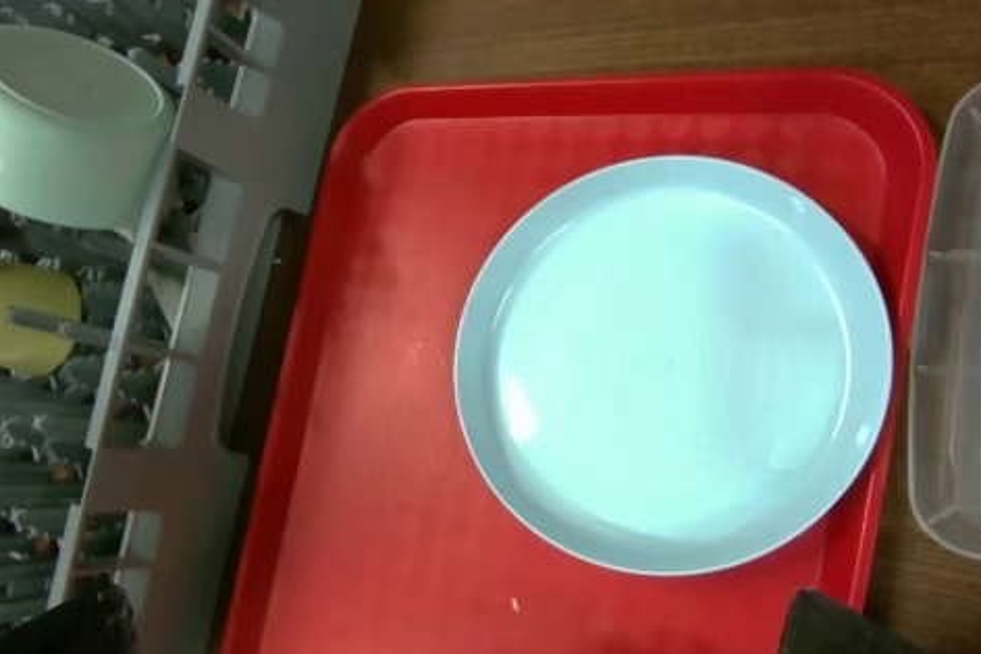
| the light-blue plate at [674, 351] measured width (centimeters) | 18.5 |
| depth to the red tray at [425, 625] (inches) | 13.5 |
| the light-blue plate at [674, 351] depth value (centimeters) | 30.7 |
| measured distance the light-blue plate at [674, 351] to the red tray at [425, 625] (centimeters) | 18.4 |
